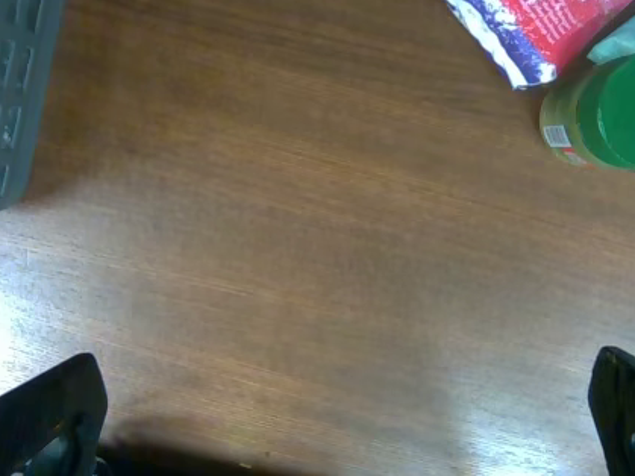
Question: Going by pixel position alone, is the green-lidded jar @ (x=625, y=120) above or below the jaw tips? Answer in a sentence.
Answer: The green-lidded jar @ (x=625, y=120) appears above the jaw tips in the picture.

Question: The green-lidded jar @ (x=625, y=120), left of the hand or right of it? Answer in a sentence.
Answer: Horizontally, the green-lidded jar @ (x=625, y=120) is offset from the gripper to the right.

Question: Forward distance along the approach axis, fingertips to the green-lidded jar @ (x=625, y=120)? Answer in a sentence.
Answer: The forward offset of the green-lidded jar @ (x=625, y=120) from the gripper's fingertips along the approach axis is 19.6 centimeters.

